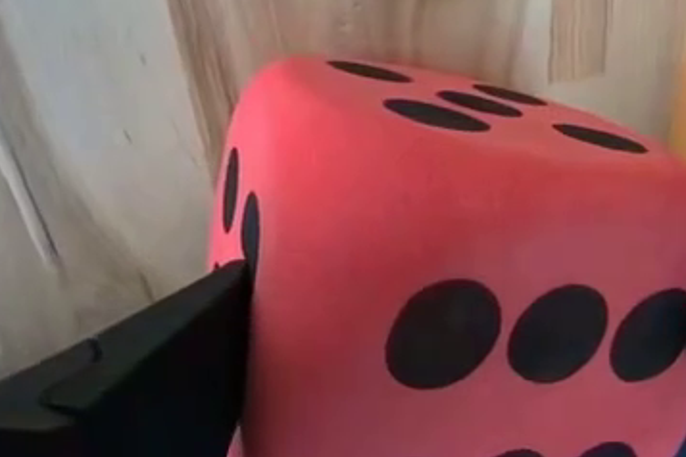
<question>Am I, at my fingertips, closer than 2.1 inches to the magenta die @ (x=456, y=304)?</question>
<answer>Yes</answer>
